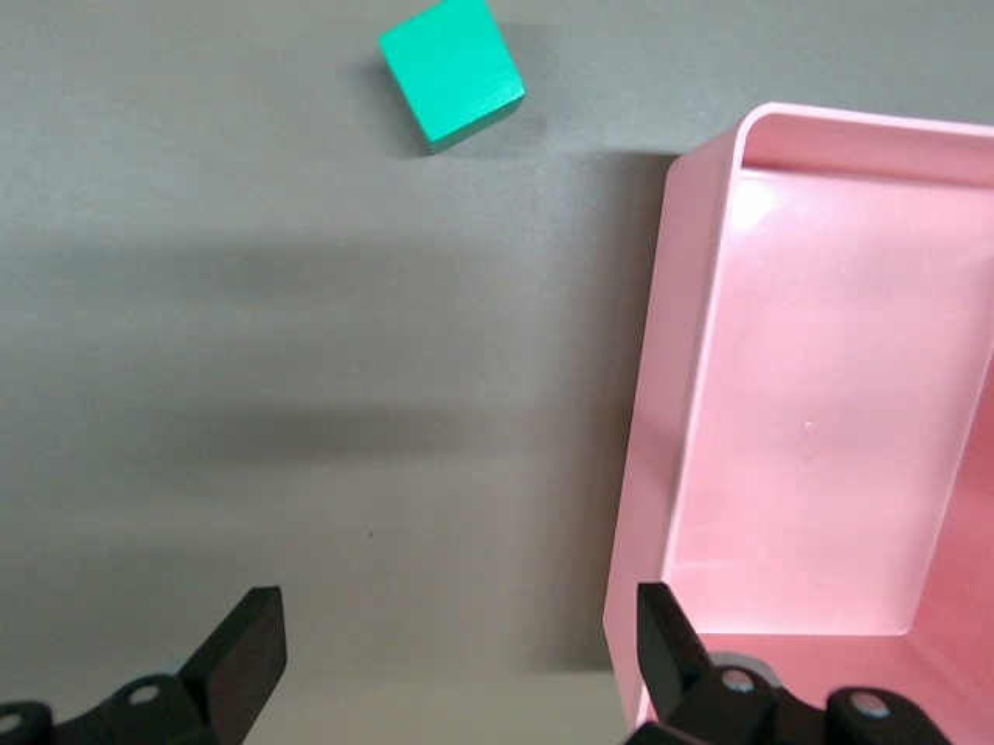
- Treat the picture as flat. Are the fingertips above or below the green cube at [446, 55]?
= below
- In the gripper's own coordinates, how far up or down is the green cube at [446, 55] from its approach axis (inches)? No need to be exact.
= 7 up
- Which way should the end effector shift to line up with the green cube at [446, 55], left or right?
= left
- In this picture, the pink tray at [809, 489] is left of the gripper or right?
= right
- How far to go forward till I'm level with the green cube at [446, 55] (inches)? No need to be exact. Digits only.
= 4
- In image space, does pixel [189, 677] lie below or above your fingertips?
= below
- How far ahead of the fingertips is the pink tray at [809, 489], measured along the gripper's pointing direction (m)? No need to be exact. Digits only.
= 0.21
